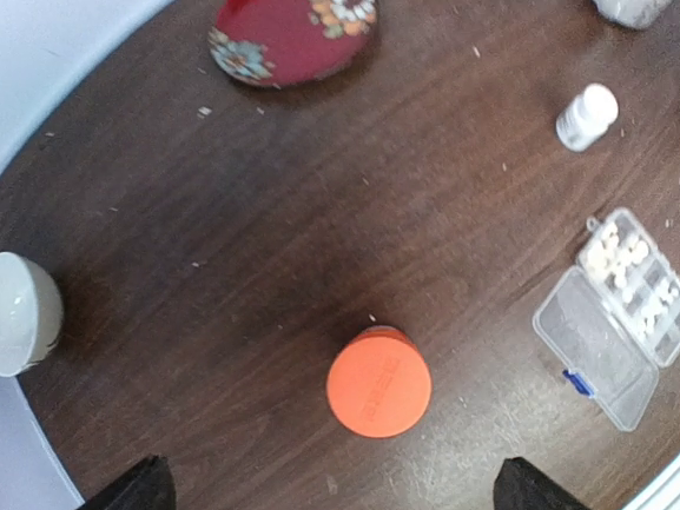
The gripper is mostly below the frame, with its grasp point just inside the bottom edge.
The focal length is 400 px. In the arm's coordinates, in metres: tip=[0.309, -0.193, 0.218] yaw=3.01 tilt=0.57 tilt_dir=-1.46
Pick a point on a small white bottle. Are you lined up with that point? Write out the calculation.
Small white bottle: at (592, 112)
Going straight down, the gripper lands at: (365, 412)
Gap right in the picture ~ 0.166 m
Gap up in the picture ~ 0.192 m
Picture right, in the arm's axes = (cos(yaw), sin(yaw)) = (cos(3.01), sin(3.01)) = (-0.991, 0.131)
Picture up, in the arm's axes = (-sin(yaw), cos(yaw)) = (-0.131, -0.991)
Move = gap right * picture right + gap up * picture up = 0.166 * (-0.991, 0.131) + 0.192 * (-0.131, -0.991) = (-0.190, -0.169) m
Target = tip + move = (0.309, -0.193) + (-0.190, -0.169) = (0.119, -0.362) m
Length of the move = sqrt((-0.190)**2 + (-0.169)**2) = 0.254 m
Lined up (within 0.02 m)? 0.254 >= 0.02, so no
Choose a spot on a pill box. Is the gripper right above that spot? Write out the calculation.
Pill box: at (618, 318)
Going straight down, the gripper lands at: (365, 412)
Gap right in the picture ~ 0.204 m
Gap up in the picture ~ 0.045 m
Picture right, in the arm's axes = (cos(yaw), sin(yaw)) = (cos(3.01), sin(3.01)) = (-0.991, 0.131)
Picture up, in the arm's axes = (-sin(yaw), cos(yaw)) = (-0.131, -0.991)
Move = gap right * picture right + gap up * picture up = 0.204 * (-0.991, 0.131) + 0.045 * (-0.131, -0.991) = (-0.208, -0.018) m
Target = tip + move = (0.309, -0.193) + (-0.208, -0.018) = (0.101, -0.211) m
Length of the move = sqrt((-0.208)**2 + (-0.018)**2) = 0.209 m
Lined up (within 0.02 m)? 0.209 >= 0.02, so no
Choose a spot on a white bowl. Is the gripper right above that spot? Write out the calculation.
White bowl: at (18, 310)
Going straight down, the gripper lands at: (365, 412)
Gap right in the picture ~ -0.358 m
Gap up in the picture ~ 0.048 m
Picture right, in the arm's axes = (cos(yaw), sin(yaw)) = (cos(3.01), sin(3.01)) = (-0.991, 0.131)
Picture up, in the arm's axes = (-sin(yaw), cos(yaw)) = (-0.131, -0.991)
Move = gap right * picture right + gap up * picture up = -0.358 * (-0.991, 0.131) + 0.048 * (-0.131, -0.991) = (0.348, -0.094) m
Target = tip + move = (0.309, -0.193) + (0.348, -0.094) = (0.657, -0.287) m
Length of the move = sqrt(0.348**2 + (-0.094)**2) = 0.360 m
Lined up (within 0.02 m)? 0.360 >= 0.02, so no
